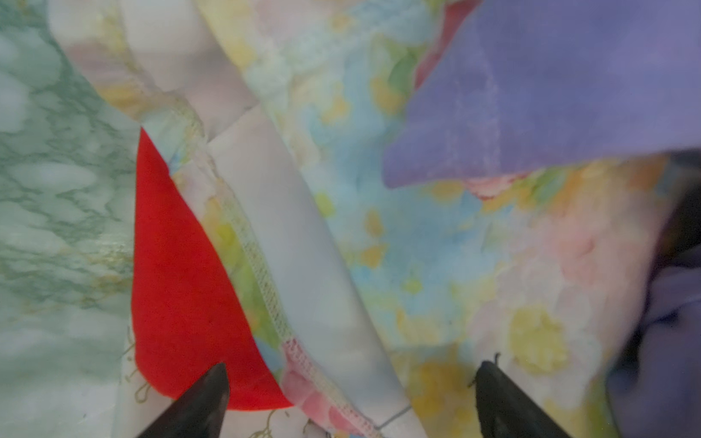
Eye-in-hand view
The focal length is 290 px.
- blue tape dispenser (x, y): No blue tape dispenser in this image.
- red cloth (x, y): (180,285)
